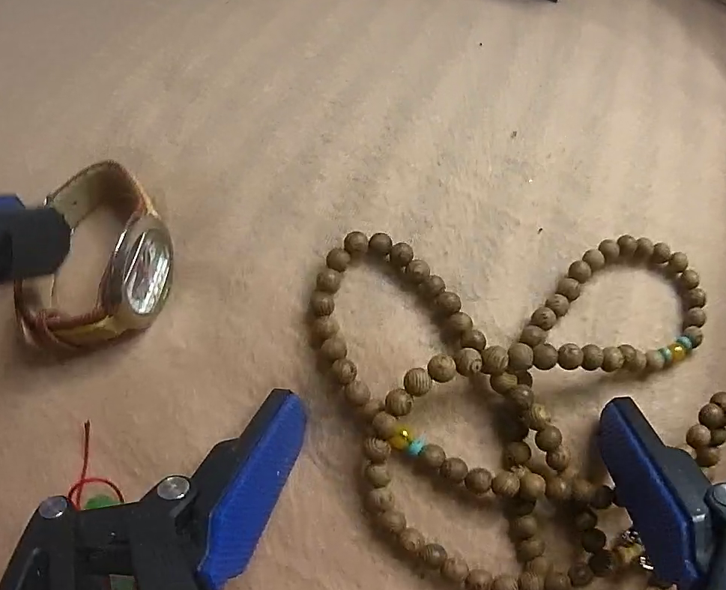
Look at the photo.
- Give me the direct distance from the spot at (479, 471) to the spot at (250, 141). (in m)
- Somewhere around 0.125 meters.
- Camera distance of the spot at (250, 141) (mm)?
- It's about 149 millimeters away.
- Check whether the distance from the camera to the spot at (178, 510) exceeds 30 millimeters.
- yes
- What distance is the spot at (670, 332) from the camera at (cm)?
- Maybe 11.6 centimeters.
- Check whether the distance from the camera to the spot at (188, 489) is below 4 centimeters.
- no
